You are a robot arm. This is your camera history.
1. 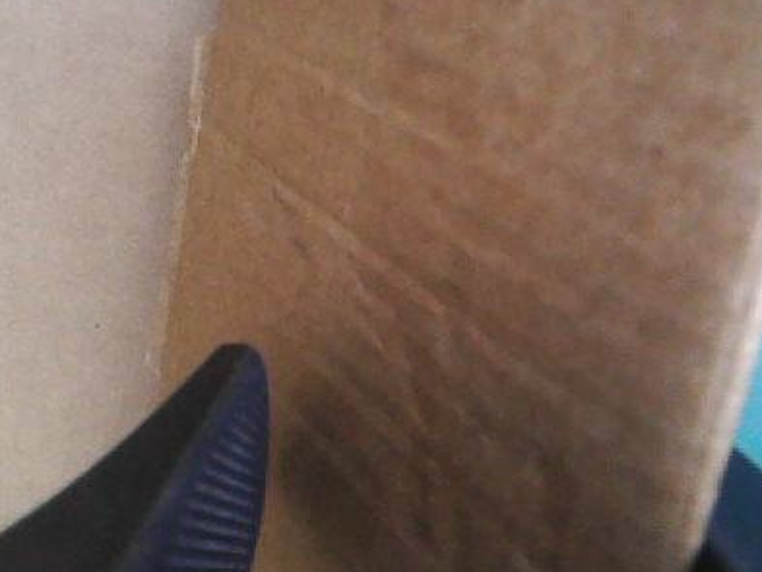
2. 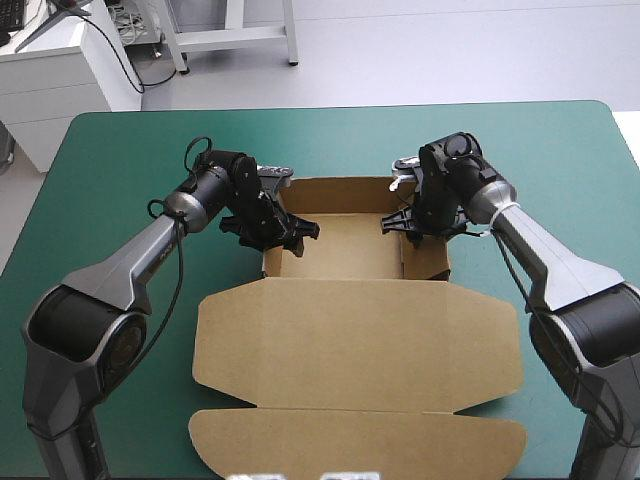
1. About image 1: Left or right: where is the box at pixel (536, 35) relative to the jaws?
Right
